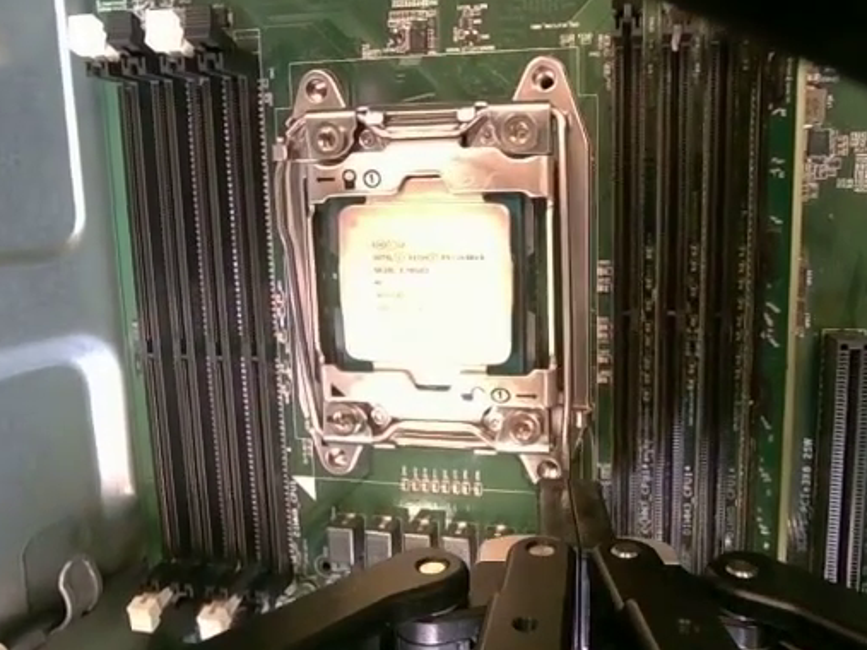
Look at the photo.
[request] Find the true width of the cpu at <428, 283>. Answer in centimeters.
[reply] ~4.2 cm
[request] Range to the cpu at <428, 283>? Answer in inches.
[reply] ~6.2 in
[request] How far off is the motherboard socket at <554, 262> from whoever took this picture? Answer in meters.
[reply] ~0.156 m
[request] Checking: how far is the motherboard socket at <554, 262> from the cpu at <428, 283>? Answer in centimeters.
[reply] ~3.0 cm
